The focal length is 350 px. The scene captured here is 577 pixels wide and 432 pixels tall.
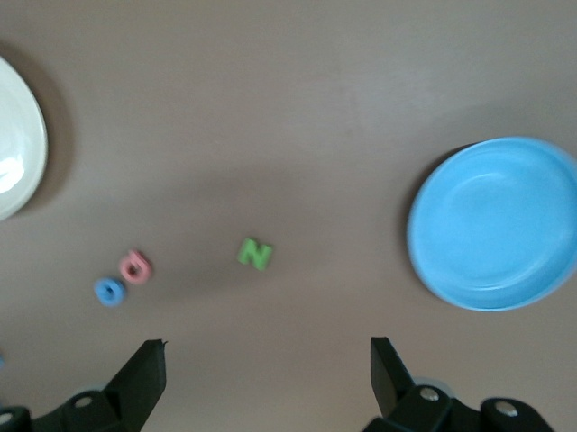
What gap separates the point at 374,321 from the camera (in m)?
0.433

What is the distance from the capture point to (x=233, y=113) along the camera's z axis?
38.2 cm

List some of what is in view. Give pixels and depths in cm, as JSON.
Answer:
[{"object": "blue plate", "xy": [490, 226], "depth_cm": 40.0}]

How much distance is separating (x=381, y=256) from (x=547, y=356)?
25.5 centimetres

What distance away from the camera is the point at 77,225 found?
411mm

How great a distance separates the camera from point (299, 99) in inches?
14.89

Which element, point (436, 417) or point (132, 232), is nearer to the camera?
point (436, 417)

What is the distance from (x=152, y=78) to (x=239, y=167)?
133 millimetres

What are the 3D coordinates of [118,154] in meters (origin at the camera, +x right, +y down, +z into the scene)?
(-0.195, -0.072, 0.393)

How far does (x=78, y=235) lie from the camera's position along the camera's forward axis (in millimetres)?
414

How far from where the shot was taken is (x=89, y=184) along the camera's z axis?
0.400m

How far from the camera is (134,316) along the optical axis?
0.436 meters

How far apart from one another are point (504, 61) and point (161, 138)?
1.246 feet

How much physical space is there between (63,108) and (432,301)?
0.482m

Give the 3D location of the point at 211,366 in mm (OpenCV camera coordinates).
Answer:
(-103, 194, 450)

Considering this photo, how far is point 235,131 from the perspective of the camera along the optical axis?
38.7cm

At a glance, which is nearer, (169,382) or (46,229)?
(46,229)
